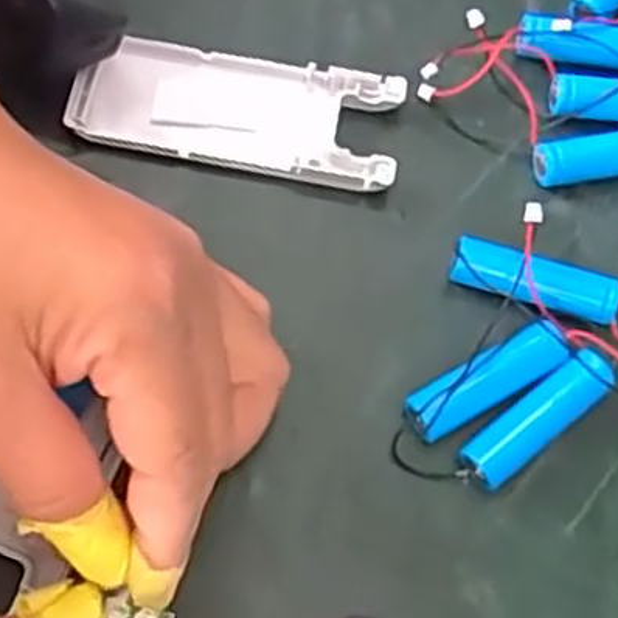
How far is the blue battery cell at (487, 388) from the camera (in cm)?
30.2
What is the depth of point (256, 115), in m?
0.331
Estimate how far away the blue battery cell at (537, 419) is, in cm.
29.9
